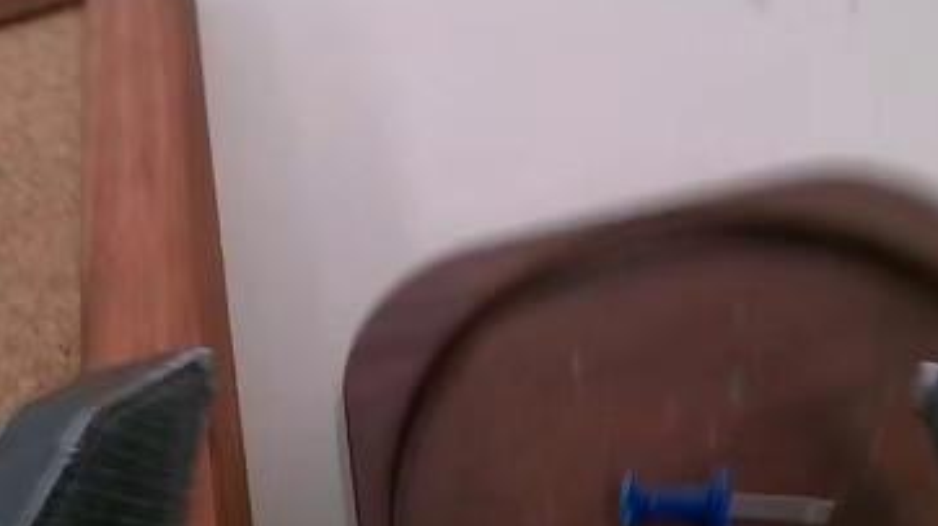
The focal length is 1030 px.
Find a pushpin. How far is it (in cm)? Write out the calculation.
Position in the image: (703, 506)
Edges: (620, 507), (833, 507)
Apparent size = 833 − 620 = 213 px
Physical size ≈ 2.6 cm
Depth = focal length × physical size ÷ apparent size = 1030 × 2.6 ÷ 213 = 12.6 cm
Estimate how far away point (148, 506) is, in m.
0.083
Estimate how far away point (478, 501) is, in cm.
13.5
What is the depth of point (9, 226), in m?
0.185
